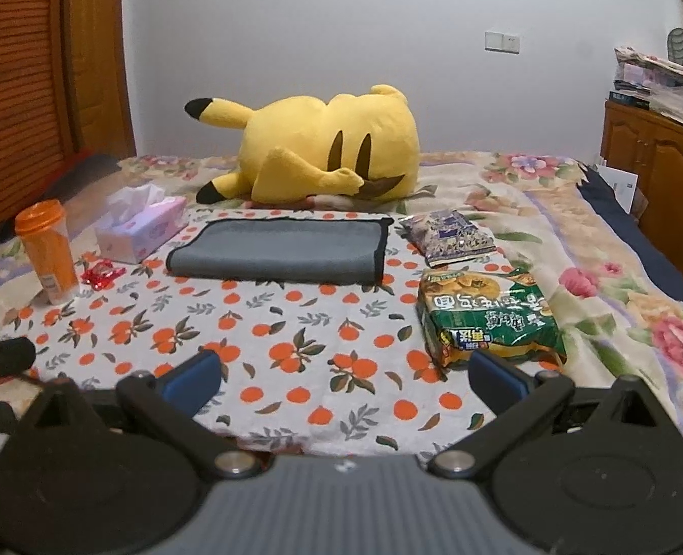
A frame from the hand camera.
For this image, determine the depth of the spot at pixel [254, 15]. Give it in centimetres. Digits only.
144.7
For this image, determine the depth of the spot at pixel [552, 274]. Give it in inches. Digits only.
19.7
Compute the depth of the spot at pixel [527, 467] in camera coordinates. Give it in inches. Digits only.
2.0
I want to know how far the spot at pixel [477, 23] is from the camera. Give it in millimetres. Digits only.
1338
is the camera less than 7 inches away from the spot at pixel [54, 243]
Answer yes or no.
no
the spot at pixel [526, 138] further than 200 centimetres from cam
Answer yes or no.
no
